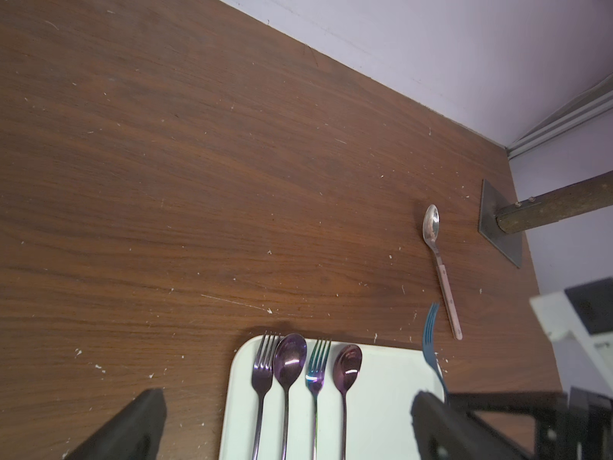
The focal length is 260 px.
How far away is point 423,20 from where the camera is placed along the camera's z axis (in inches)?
20.12

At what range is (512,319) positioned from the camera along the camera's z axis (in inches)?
22.62

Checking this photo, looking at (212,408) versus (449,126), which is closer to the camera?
(212,408)

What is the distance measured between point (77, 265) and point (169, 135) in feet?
0.583

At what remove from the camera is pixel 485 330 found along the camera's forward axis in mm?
516

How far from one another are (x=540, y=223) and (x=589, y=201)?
0.086 m

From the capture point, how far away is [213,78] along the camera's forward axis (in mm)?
392

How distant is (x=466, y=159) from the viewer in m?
0.706

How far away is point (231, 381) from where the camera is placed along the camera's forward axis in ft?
0.839

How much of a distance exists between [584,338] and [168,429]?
1.105ft

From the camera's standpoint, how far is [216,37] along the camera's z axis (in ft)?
1.392

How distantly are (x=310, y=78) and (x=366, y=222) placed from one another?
277 mm

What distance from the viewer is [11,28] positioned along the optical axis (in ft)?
0.897

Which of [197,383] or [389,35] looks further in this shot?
[389,35]

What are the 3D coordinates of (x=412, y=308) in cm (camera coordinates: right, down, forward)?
(17.4, 12.4, 44.1)

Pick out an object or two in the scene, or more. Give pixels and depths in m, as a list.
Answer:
- silver spoon [440,270]: 0.487 m
- wooden table [156,180]: 0.295 m

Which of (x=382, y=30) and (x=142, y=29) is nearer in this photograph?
(x=142, y=29)

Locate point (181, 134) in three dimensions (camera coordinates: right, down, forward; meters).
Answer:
(-0.166, -0.117, 0.333)
